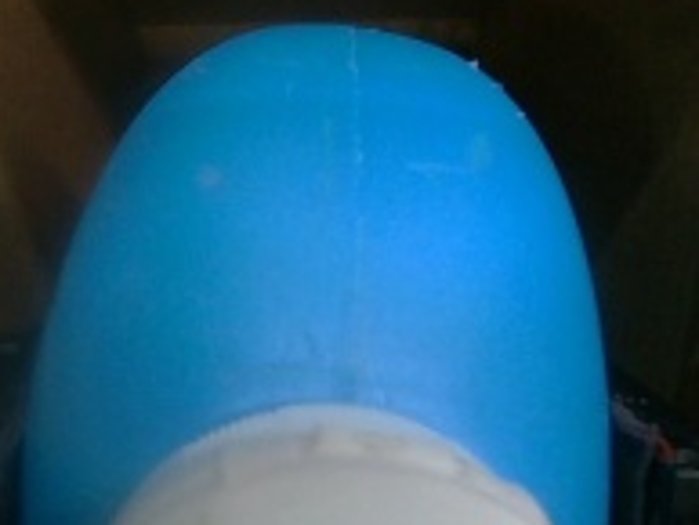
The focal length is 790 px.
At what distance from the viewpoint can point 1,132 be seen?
93mm

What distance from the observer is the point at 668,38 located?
0.121 meters

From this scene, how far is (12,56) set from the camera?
0.316ft

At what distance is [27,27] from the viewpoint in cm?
10.3

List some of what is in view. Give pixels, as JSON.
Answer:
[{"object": "blue bottle", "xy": [320, 276]}]
